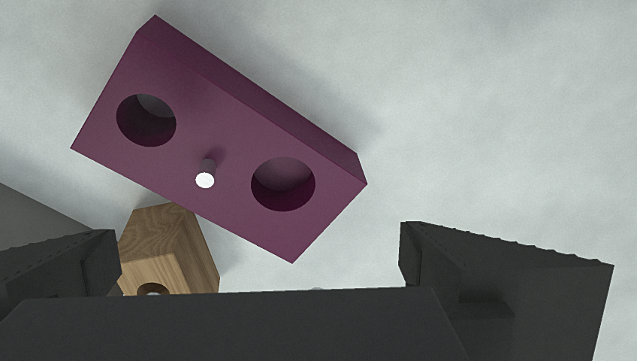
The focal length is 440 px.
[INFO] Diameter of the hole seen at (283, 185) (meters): 0.03 m
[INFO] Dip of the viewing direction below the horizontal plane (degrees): 58 deg
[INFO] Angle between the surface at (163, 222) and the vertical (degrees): 0 deg
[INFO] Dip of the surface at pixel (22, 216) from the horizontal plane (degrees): 90 deg
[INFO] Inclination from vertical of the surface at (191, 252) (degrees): 0 deg
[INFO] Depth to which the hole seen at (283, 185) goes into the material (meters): 0.02 m
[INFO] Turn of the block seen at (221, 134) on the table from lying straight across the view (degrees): 38 deg
